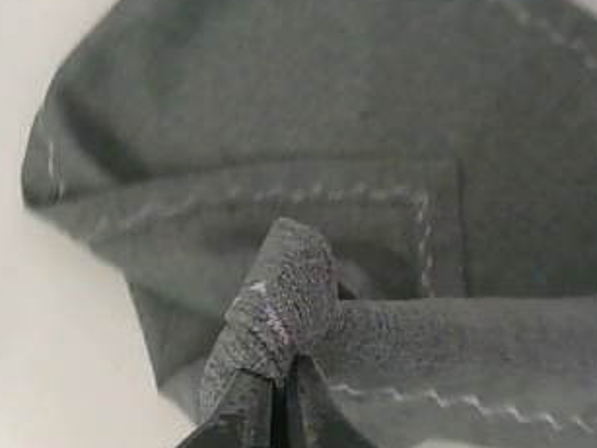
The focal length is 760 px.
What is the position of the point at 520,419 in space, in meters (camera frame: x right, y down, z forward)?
(0.113, 0.100, 0.382)

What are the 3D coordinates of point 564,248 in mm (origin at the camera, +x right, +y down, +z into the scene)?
(145, 14, 415)

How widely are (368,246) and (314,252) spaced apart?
0.866ft

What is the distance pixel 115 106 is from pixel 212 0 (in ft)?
0.259

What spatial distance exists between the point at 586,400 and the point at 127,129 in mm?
276

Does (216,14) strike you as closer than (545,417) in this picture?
No

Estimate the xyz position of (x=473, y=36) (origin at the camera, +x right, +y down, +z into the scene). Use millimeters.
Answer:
(97, -103, 430)

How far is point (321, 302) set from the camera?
15.1 centimetres

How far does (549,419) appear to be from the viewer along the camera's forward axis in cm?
38.3

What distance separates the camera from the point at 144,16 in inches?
16.68

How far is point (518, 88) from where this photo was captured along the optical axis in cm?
42.7

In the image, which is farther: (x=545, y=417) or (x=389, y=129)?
(x=389, y=129)

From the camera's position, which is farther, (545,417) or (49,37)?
(49,37)

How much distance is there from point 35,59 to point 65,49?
1.7cm

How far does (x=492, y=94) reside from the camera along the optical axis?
1.397 feet

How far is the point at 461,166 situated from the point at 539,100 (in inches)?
2.28

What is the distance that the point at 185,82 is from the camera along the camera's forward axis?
42.0 cm

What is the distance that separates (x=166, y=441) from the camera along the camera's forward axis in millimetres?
392

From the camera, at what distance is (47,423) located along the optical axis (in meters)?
0.391

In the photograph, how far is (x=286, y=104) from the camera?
0.420 metres

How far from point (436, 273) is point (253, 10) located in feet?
0.574
